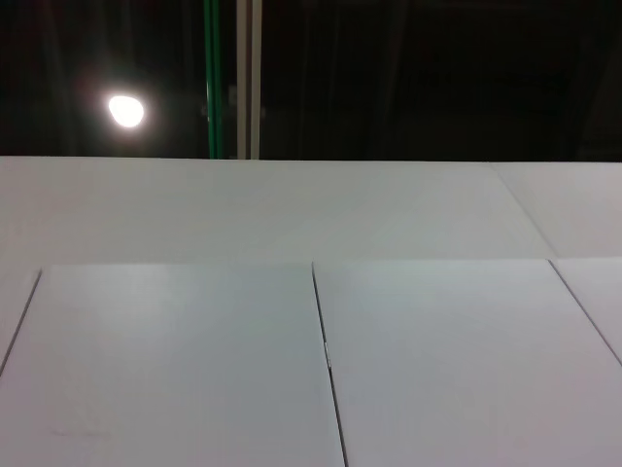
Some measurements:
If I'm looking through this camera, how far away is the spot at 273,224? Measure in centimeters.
102.3 cm

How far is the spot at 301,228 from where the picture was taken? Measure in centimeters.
102.2 cm

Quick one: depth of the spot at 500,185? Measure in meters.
1.236 m

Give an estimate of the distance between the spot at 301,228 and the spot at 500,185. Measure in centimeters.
47.0 cm

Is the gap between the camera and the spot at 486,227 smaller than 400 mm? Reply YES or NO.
NO

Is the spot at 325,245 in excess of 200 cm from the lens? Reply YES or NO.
NO

